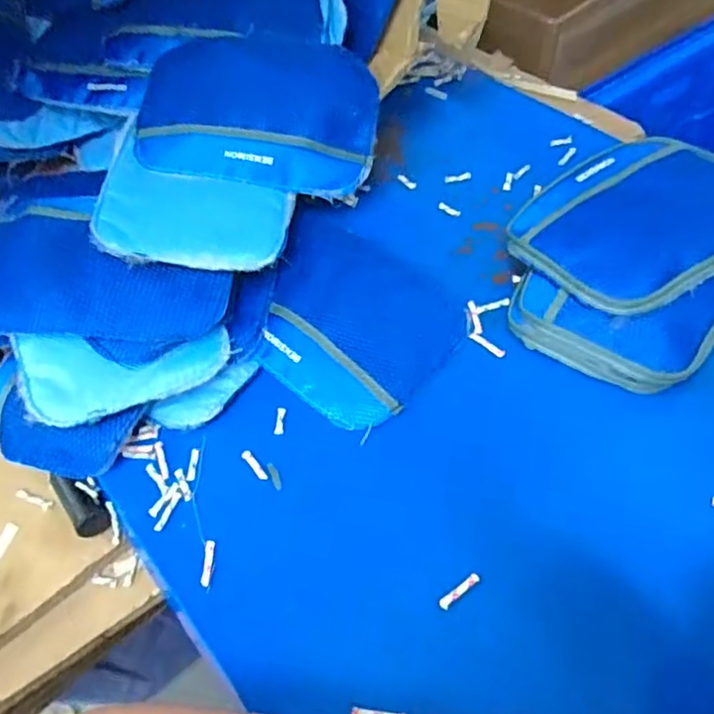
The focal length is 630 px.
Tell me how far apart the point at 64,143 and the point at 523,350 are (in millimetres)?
484

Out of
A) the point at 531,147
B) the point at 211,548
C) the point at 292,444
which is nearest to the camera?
the point at 211,548

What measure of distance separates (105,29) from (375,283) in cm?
37.0

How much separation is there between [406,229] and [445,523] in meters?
0.267

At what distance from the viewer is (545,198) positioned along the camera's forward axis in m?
0.513

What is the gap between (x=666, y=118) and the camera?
1.029m

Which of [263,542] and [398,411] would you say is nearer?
[263,542]

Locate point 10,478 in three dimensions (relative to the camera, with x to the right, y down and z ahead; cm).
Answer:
(-25.8, 9.0, 47.1)

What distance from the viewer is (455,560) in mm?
416

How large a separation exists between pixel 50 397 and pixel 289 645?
0.231m

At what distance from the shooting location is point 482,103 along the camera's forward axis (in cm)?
68.1

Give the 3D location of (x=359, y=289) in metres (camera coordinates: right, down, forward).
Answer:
(0.002, -0.055, 0.513)

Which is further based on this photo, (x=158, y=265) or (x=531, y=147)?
(x=531, y=147)

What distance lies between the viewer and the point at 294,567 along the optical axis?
0.405 metres

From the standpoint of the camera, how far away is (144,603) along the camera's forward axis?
43.3 cm

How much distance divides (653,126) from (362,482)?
880mm

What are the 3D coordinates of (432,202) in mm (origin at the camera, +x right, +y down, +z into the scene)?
(71, -145, 595)

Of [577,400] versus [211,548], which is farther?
[577,400]

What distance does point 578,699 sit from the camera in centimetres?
35.8

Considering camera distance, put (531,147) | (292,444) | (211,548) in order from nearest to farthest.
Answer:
(211,548) → (292,444) → (531,147)

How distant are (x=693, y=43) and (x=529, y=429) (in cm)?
88.2

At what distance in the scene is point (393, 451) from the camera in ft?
1.470

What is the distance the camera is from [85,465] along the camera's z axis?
442 millimetres
